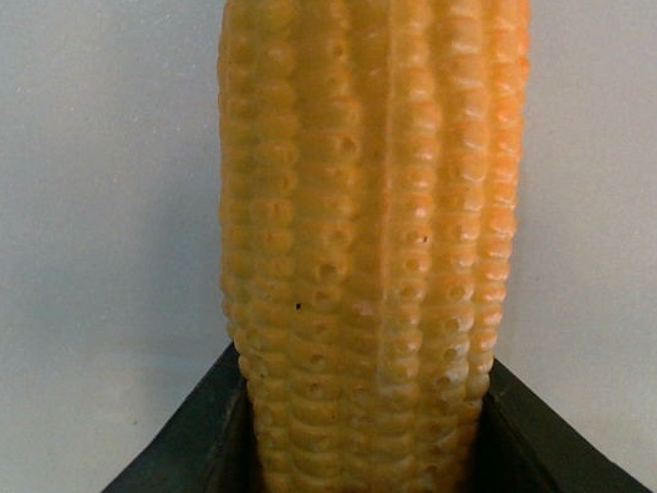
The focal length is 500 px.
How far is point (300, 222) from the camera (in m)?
0.066
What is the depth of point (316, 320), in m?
0.067
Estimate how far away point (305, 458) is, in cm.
7.0
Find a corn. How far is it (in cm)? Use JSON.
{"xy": [373, 174], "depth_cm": 6.4}
